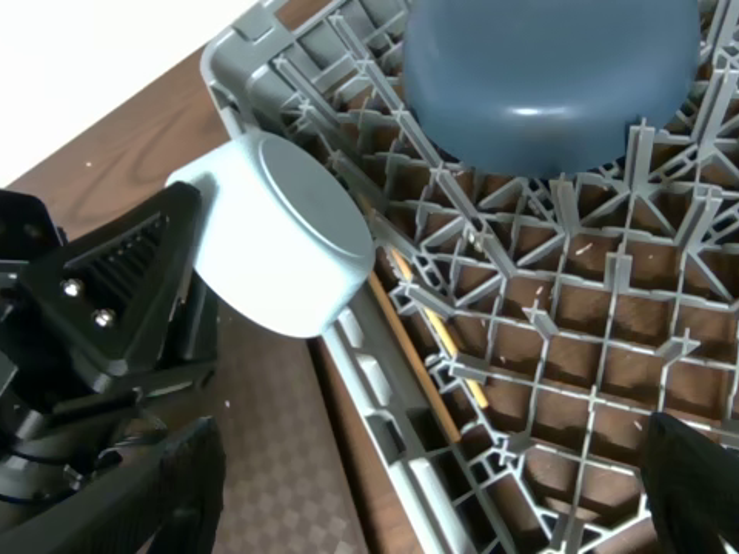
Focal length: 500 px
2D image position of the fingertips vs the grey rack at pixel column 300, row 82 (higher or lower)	lower
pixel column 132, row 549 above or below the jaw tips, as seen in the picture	below
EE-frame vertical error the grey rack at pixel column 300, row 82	up by 5cm
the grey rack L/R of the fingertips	left
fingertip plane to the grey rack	35cm
